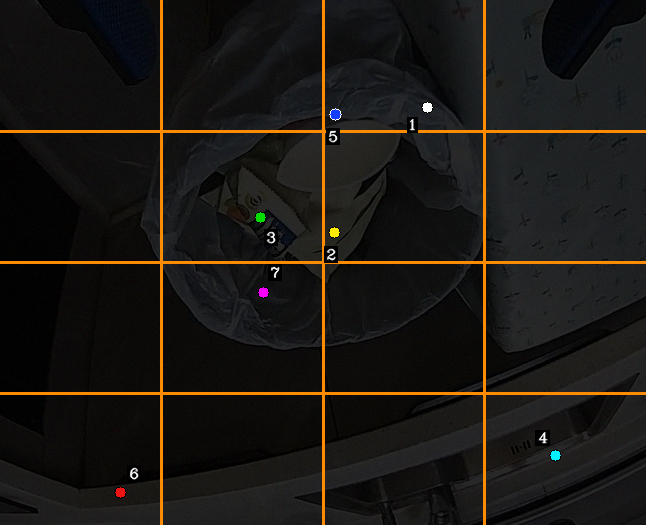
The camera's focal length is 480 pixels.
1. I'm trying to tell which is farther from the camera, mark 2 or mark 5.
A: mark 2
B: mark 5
A: mark 2
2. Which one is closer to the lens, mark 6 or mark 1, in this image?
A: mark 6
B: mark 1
B: mark 1
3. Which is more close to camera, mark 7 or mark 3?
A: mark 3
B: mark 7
A: mark 3
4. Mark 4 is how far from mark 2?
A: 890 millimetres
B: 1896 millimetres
A: 890 millimetres
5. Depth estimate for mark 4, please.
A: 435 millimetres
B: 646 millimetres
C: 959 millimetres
C: 959 millimetres
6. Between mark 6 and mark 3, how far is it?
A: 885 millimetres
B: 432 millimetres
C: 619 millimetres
C: 619 millimetres
